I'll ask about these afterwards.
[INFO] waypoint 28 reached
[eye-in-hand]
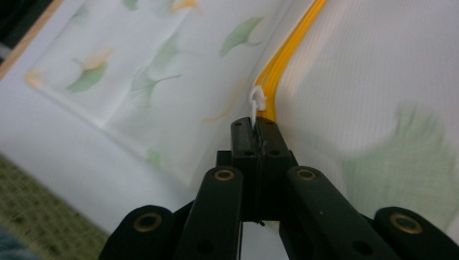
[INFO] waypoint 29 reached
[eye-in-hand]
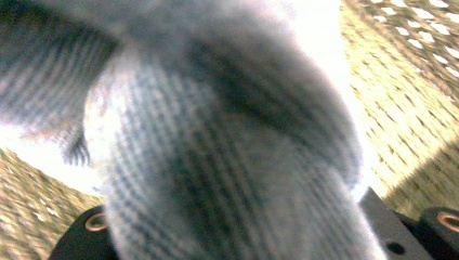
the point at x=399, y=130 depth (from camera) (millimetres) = 158
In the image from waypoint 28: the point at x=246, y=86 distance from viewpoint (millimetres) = 246
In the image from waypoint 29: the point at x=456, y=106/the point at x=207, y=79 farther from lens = point at x=456, y=106
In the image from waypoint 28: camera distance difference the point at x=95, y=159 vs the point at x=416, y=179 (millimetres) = 88
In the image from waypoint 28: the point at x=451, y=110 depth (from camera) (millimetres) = 171
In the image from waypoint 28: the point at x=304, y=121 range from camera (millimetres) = 189
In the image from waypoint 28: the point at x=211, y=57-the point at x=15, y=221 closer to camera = point at x=15, y=221
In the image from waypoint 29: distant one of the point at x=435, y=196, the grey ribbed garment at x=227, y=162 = point at x=435, y=196
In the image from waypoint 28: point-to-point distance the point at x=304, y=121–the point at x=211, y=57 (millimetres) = 133
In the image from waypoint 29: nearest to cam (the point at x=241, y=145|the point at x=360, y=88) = point at x=241, y=145
